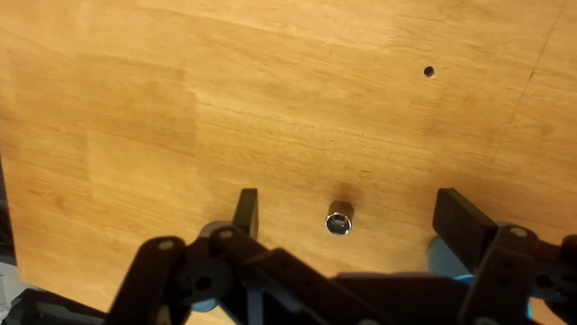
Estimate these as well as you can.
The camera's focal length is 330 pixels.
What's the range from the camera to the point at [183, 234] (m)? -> About 0.43 m
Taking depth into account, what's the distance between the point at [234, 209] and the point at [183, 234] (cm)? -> About 9 cm
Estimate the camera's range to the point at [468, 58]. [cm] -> About 29 cm
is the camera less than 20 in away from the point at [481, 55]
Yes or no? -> Yes
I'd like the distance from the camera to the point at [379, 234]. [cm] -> About 36 cm
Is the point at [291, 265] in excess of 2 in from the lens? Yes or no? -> Yes
